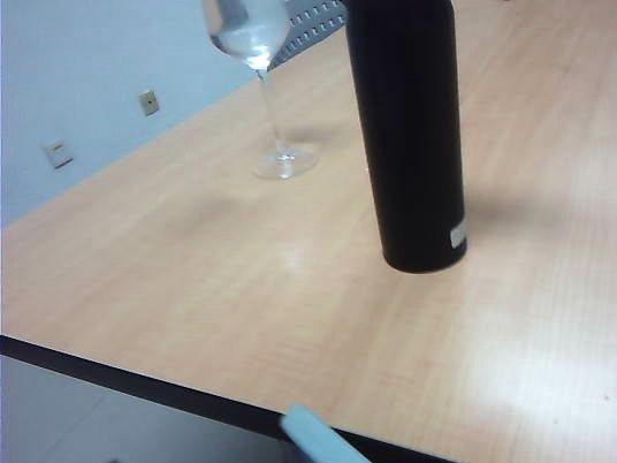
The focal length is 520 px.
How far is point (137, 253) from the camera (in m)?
0.457
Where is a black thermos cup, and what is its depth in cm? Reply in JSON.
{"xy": [400, 39], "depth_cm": 27.9}
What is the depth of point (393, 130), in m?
0.311
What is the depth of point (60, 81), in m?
2.104
